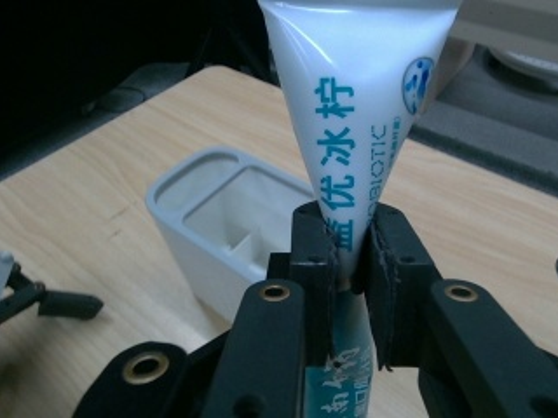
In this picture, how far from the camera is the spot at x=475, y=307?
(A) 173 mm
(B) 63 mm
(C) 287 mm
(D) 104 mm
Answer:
B
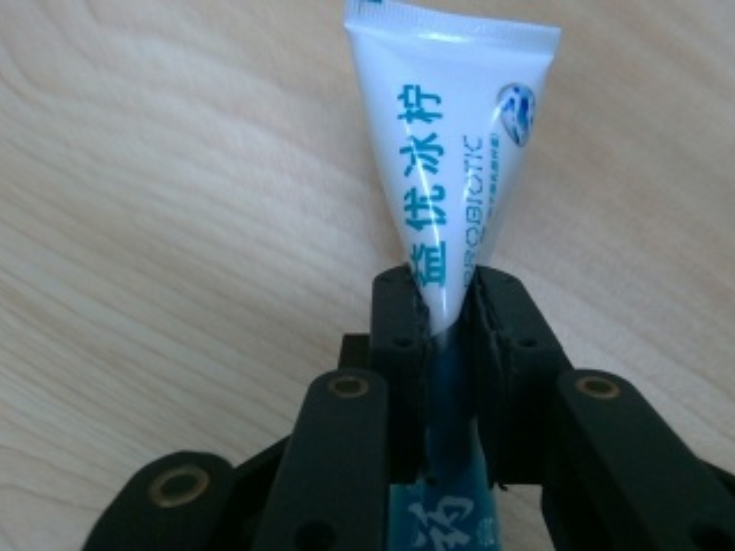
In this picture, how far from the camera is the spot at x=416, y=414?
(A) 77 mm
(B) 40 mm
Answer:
A
